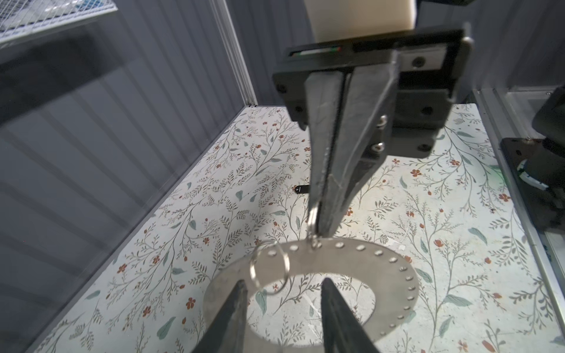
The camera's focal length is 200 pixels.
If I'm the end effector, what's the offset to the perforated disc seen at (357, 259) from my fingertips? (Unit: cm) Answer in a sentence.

The arm brings its fingertips to the perforated disc seen at (357, 259) by translating the gripper 4.1 centimeters right, 0.4 centimeters up and 1.4 centimeters forward.

